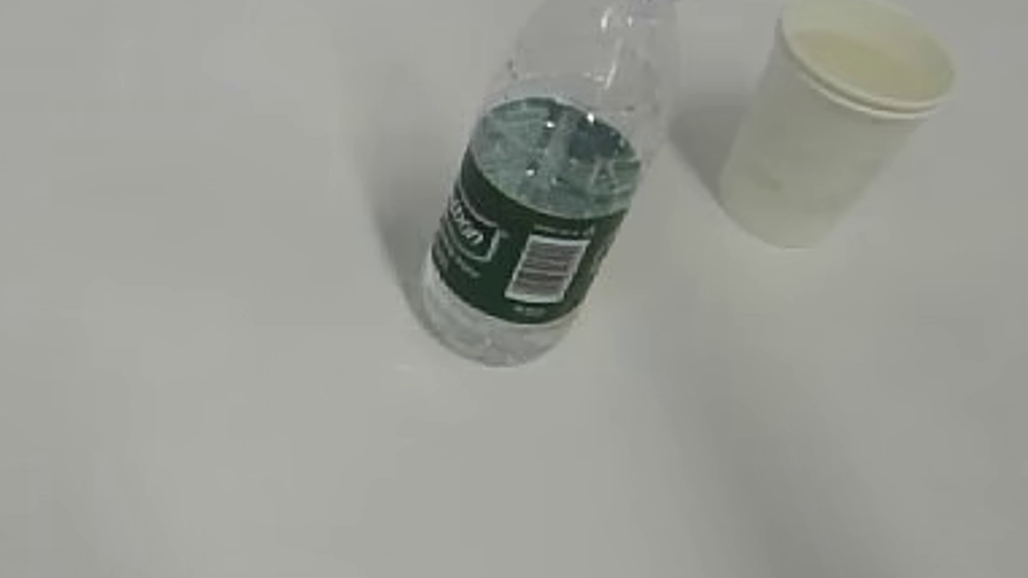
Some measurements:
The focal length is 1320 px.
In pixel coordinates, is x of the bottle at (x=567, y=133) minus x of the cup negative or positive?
Negative.
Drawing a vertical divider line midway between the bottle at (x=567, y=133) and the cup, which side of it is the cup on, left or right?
Right.
